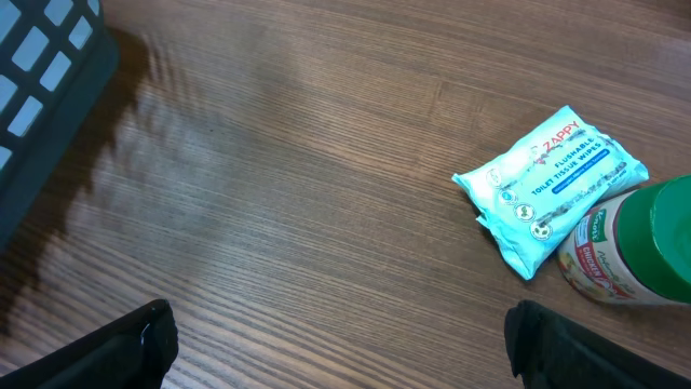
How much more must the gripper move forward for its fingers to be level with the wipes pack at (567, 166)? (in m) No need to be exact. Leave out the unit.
0.16
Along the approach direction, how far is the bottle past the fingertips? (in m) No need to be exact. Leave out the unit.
0.09
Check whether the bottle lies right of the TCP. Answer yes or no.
yes
